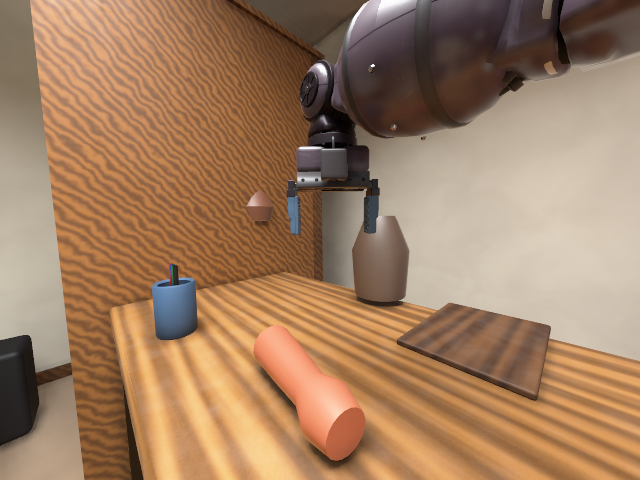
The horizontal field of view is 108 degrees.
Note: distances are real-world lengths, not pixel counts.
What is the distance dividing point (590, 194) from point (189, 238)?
1.74 m

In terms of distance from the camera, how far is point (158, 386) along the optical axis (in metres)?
0.41

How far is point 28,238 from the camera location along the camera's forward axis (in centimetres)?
150.8

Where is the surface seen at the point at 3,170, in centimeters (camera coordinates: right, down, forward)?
(-193.4, -42.5, 142.7)

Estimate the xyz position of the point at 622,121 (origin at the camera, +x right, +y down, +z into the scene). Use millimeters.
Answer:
(1232, -483, 951)

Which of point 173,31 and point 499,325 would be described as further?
point 173,31

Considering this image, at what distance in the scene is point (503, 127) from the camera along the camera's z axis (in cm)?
122.0

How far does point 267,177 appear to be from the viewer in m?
1.21

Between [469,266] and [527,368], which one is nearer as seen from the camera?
[527,368]

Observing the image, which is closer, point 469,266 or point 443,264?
point 469,266

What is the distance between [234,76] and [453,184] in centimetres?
130.5

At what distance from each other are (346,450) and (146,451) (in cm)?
25.8

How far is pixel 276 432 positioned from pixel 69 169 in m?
0.95

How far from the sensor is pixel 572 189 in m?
1.06

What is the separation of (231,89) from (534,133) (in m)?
1.46

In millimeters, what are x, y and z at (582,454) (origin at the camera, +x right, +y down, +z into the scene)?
(321, 262, 286)

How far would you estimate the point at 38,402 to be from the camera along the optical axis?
1346mm

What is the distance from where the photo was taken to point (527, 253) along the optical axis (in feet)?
3.90

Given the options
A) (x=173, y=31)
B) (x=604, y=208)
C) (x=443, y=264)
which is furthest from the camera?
(x=443, y=264)

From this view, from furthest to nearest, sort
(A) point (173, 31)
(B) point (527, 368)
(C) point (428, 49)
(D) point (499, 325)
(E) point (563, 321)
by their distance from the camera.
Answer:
(E) point (563, 321) → (A) point (173, 31) → (D) point (499, 325) → (B) point (527, 368) → (C) point (428, 49)

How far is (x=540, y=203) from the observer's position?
1.14 m

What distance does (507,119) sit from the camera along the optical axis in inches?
47.49

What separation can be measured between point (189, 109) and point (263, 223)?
56.4 cm
